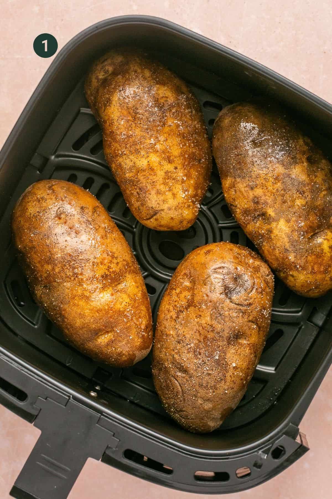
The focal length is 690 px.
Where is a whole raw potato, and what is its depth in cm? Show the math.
Pixel: (210, 334)
Endpoints: (186, 428), (233, 244)
Span in pixels = √((233 - 186)² + (428 - 244)²) = 190 px
Physical span ≈ 12.4 cm
Depth = focal length × physical span / span in pixels = 690 × 12.4 / 190 = 45.0 cm
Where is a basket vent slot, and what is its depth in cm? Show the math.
Pixel: (147, 461)
Endpoints: (124, 452), (172, 472)
Span in pixels = √((172 - 124)² + (472 - 452)²) = 52 px
Physical span ≈ 3.4 cm
Depth = focal length × physical span / span in pixels = 690 × 3.4 / 52 = 45.1 cm
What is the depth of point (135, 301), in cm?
46.2
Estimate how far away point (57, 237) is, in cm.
44.8
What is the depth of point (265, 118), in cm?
46.4
